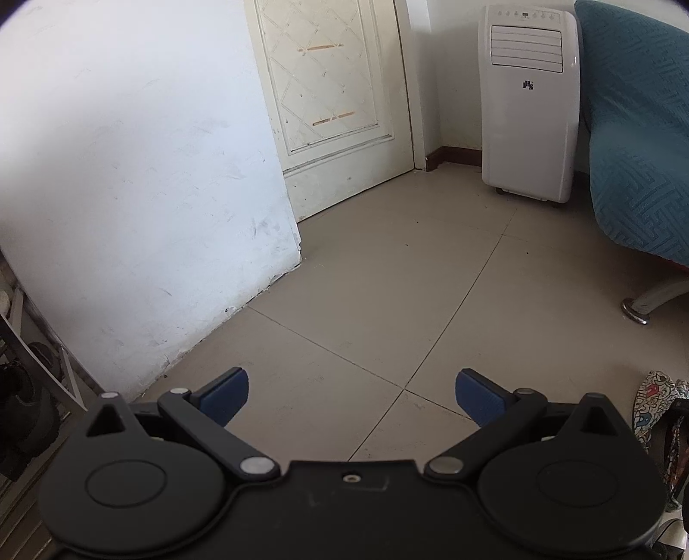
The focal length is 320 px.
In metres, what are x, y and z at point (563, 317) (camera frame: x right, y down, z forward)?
(0.456, 0.043, 0.588)

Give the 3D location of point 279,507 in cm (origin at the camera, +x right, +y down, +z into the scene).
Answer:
(-1.3, 3.8, 4.8)

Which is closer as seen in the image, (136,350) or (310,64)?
(136,350)

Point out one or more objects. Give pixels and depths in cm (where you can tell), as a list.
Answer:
- white wall [128,194]: 47.2 cm
- cream door [331,86]: 93.6 cm
- shoe rack [41,365]
- white portable air cooler [529,103]: 77.2 cm

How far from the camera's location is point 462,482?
5.6cm

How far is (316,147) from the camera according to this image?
1.018 m

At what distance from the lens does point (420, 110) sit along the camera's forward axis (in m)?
1.179

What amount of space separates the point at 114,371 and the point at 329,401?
0.471 metres

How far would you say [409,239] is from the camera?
2.994 ft

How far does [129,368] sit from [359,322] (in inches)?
20.60

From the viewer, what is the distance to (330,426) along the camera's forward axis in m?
0.493

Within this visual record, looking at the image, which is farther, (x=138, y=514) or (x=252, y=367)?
(x=252, y=367)

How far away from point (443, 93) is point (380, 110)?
37.1 cm

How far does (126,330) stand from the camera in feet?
1.798

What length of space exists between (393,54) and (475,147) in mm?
567

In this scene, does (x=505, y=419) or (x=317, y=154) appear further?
(x=317, y=154)

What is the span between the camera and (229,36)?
0.478 m

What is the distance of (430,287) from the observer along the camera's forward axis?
73.0 cm
